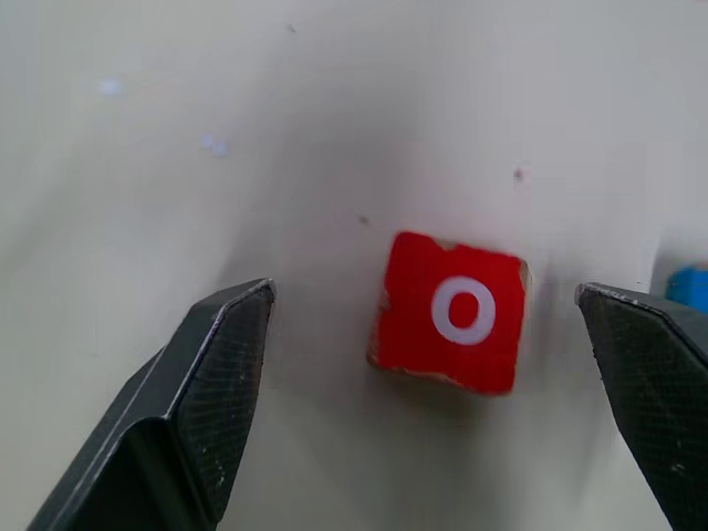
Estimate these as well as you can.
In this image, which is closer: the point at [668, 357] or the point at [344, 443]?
The point at [668, 357].
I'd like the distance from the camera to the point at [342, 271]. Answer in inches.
4.1 inches.
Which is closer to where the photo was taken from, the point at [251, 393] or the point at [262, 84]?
The point at [251, 393].
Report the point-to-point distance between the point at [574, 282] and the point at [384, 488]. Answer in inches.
2.6 inches.
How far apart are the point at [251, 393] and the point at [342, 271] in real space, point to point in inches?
1.4 inches.
